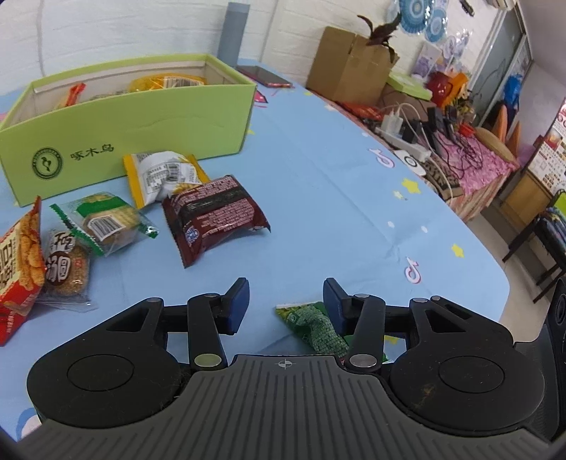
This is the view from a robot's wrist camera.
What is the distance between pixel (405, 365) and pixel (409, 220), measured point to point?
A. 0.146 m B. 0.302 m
B. 0.302 m
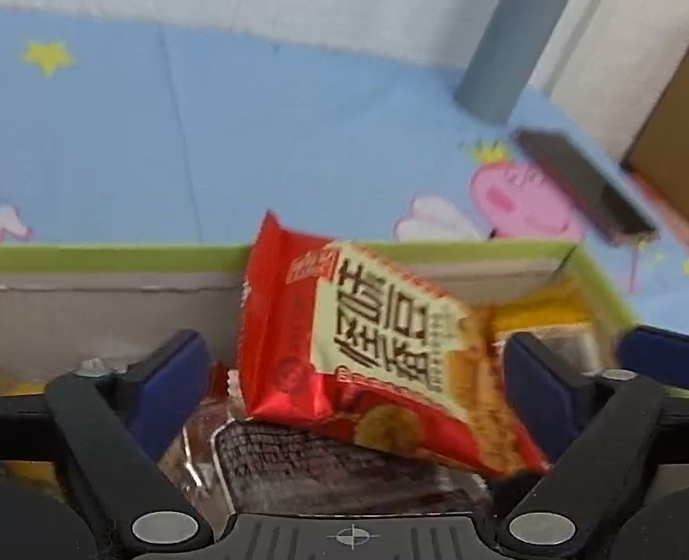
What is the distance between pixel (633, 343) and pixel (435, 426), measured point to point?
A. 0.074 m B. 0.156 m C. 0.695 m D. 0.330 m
A. 0.074 m
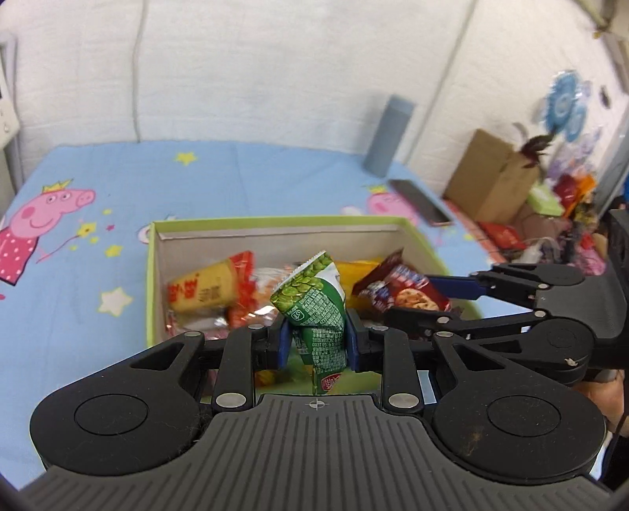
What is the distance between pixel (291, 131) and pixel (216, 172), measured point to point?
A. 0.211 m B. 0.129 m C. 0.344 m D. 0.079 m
A. 0.211 m
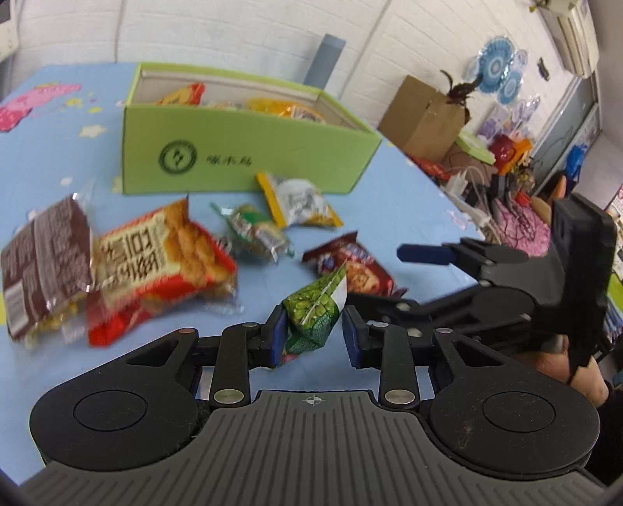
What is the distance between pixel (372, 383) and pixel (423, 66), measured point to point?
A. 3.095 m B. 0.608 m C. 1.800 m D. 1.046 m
D. 1.046 m
